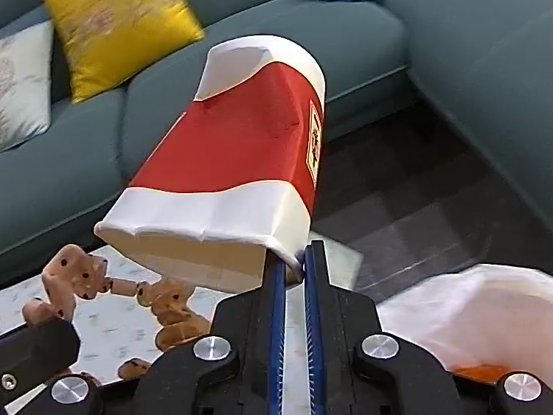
Is the horizontal gap from the white plastic bag @ column 512, row 318 to the left edge bigger than half the image width?
Yes

Is the claim 'the white plastic bag @ column 512, row 318 is not on the left side of the photo' correct?
Yes

